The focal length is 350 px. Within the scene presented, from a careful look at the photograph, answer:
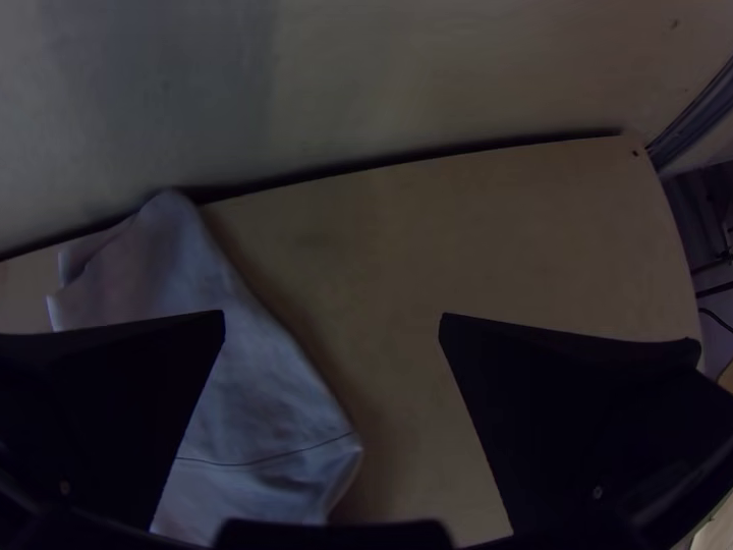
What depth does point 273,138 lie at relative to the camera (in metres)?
0.186

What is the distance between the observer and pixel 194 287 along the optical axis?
196 mm

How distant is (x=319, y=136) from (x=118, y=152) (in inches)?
4.82

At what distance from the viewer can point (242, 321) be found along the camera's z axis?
192 millimetres

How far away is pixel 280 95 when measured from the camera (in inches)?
6.08

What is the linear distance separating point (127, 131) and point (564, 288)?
0.280 meters

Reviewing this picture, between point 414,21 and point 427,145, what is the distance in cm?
10.6

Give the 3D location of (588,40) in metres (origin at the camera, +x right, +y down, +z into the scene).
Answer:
(0.137, -0.131, 0.140)

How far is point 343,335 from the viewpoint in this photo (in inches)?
7.72

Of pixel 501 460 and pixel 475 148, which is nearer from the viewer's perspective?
pixel 501 460

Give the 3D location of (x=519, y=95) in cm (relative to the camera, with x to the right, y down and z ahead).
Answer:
(10.2, -11.1, 18.8)

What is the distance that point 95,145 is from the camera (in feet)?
0.466

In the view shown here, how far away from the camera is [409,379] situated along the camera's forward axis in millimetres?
193

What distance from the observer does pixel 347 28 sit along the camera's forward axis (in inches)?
4.80

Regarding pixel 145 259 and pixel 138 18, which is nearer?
pixel 138 18

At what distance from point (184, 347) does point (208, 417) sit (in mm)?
131

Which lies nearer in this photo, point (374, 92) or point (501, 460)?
point (501, 460)

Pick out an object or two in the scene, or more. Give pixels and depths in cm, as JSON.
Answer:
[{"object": "sleeve", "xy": [243, 378], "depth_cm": 18.8}]
